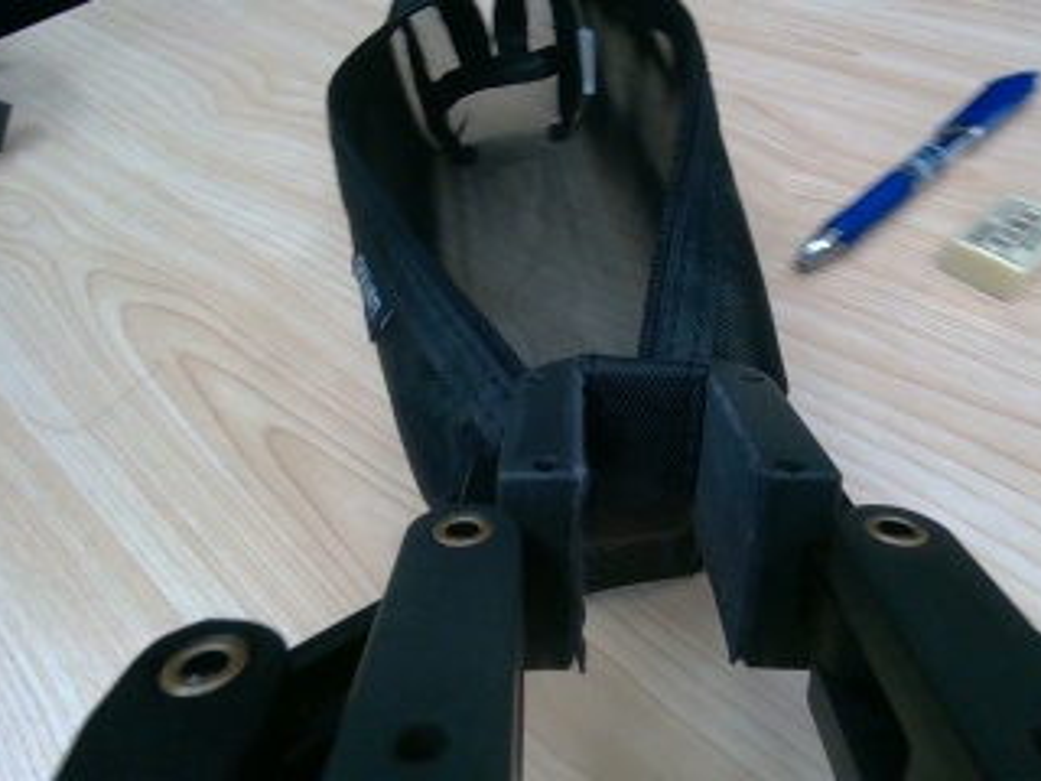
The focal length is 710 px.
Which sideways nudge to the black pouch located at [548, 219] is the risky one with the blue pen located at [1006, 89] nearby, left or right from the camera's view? Right.
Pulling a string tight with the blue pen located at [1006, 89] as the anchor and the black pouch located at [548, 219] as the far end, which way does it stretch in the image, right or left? Left.
